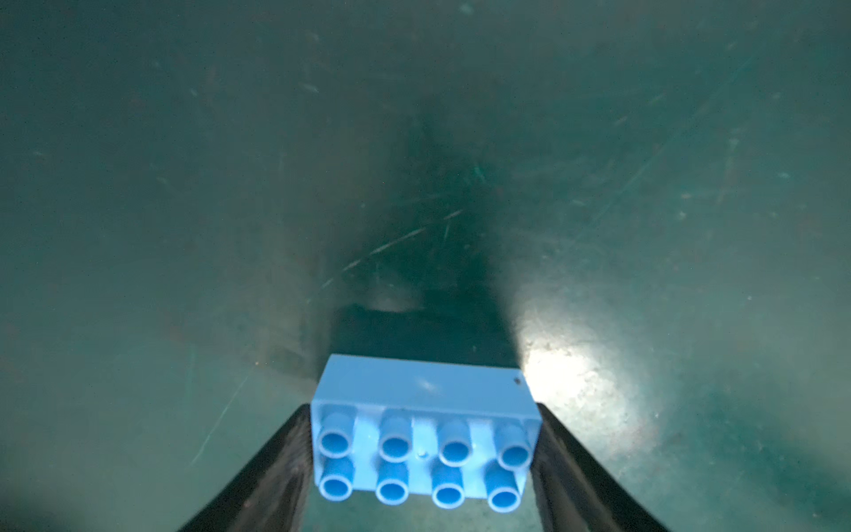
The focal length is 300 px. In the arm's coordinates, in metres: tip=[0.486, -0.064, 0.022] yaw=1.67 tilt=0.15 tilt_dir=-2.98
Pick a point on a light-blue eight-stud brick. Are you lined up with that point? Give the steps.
Light-blue eight-stud brick: pixel (423, 441)
Spot straight below the gripper: (422, 428)
Error right in the image ≈ 0.001 m
Error up in the image ≈ 0.010 m, after correcting for the viewing angle (in raw pixels, the point is below the landing spot)
Image right, in the arm's axes = (cos(yaw), sin(yaw)) = (cos(1.67), sin(1.67)) = (-0.099, 0.995)
Image up, in the arm's axes = (-sin(yaw), cos(yaw)) = (-0.995, -0.099)
Move = error right · image right + error up · image up = 0.001 · (-0.099, 0.995) + 0.010 · (-0.995, -0.099) = (-0.010, 0.000) m
Target = tip + move = (0.486, -0.064) + (-0.010, 0.000) = (0.476, -0.064) m
Length of the move = √((-0.010)² + 0.000²) = 0.010 m
Lined up (within 0.02 m)? 0.010 < 0.02, so yes
